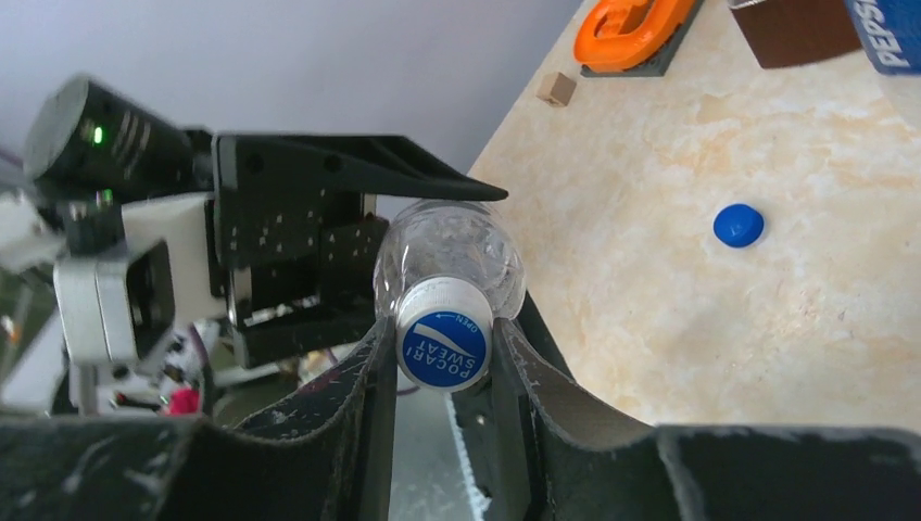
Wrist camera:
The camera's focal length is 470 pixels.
Express the labelled bottle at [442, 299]'s location in a fingertip-centered frame whose axes match the camera (x forward, y left, z up). Units: inches.
(-0.8, 0.0, 0.4)
